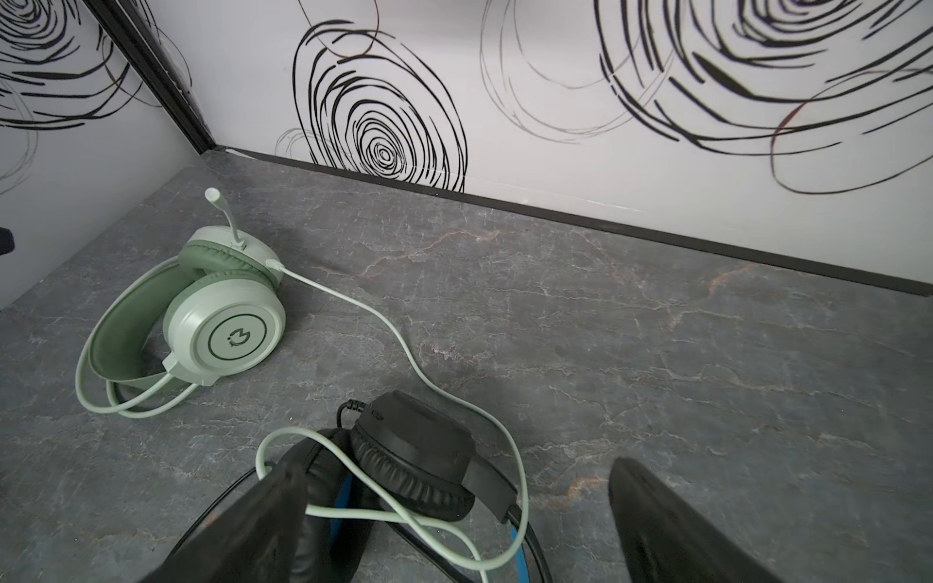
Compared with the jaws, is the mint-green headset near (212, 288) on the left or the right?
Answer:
Left.
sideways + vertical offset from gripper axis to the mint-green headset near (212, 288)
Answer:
Left: 0.227m, down: 0.051m.
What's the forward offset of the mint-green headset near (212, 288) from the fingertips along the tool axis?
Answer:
0.217m.
